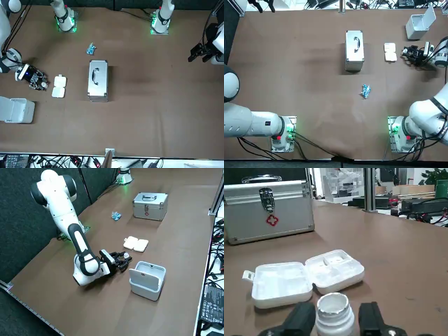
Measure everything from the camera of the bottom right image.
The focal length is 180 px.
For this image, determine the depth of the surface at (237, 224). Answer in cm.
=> 49.7
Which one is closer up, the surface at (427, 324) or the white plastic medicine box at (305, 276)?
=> surface at (427, 324)
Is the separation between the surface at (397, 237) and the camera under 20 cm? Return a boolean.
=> false
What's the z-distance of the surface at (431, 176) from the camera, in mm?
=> 3335
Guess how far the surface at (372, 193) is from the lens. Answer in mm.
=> 811
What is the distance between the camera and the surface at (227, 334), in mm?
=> 198
